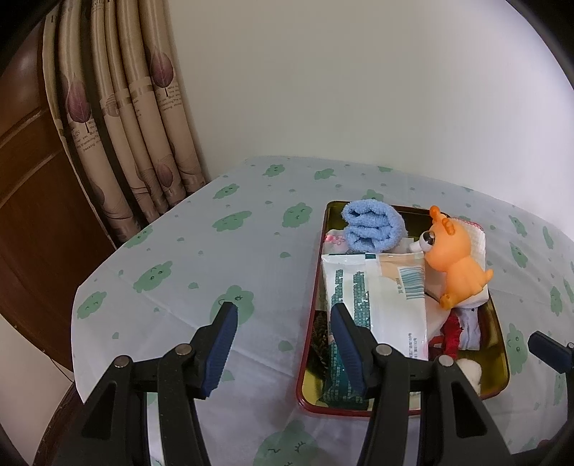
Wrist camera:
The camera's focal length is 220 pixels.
Pixel (162, 389) and pixel (215, 99): which one is nearer to the camera? Tell me briefly.
That would be pixel (162, 389).
Depth to pixel (431, 285), please. Tell me briefly.
Depth: 17.1 cm.
So how far is pixel (300, 77) from pixel (215, 99)? Tell me briefly.
Around 28.6 cm.
Work out which of pixel (243, 157) and pixel (454, 198) is closer to the camera. Tell me briefly.
Pixel (454, 198) is the nearer one.
At what distance from the camera does pixel (126, 171) appear? Tell me briefly.
The depth is 51.4 cm.
Tell me the distance from the viewpoint to pixel (300, 77). Tell me briefly.
40.2 cm.
If I drew a straight line from pixel (454, 198) to pixel (431, 285), how long would it be? Tell me briefly.
My estimate is 30.5 cm.
